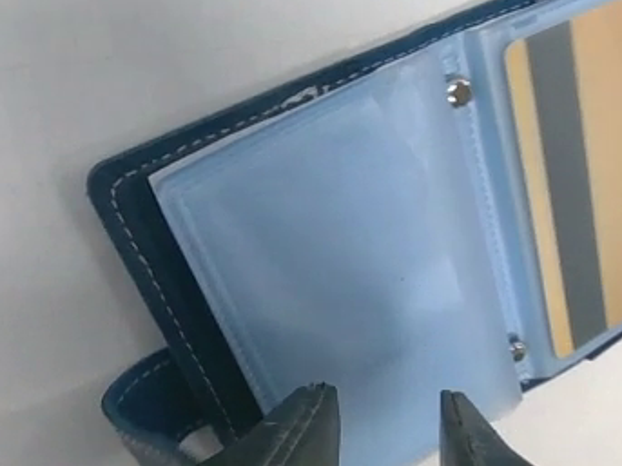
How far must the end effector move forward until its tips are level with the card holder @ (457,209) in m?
0.040 m.
